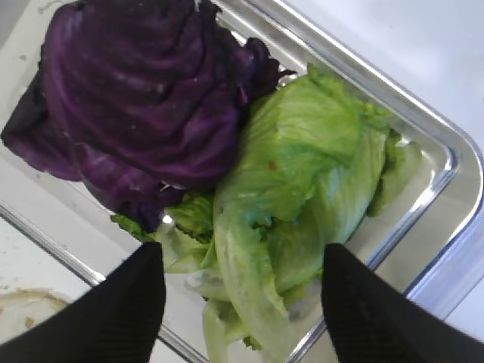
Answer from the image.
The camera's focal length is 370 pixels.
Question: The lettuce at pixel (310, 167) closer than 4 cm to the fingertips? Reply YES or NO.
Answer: NO

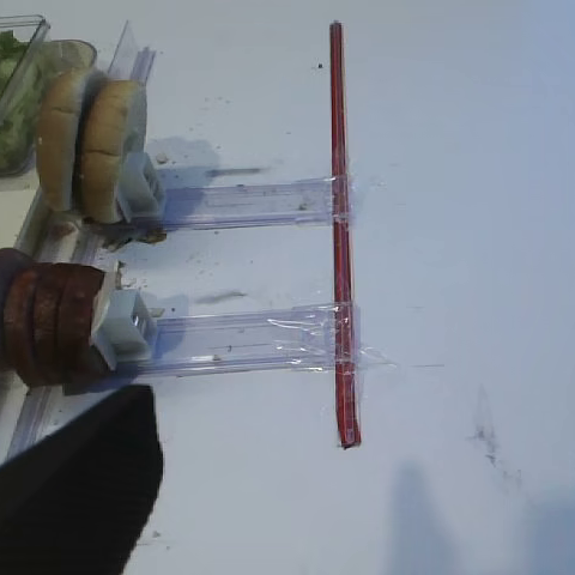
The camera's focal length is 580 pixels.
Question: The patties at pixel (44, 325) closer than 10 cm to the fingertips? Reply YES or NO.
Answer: NO

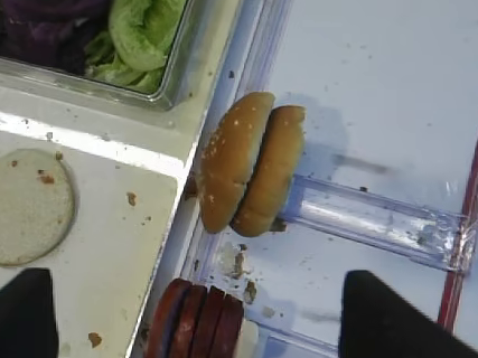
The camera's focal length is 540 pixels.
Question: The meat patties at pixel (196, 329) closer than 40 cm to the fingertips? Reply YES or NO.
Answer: YES

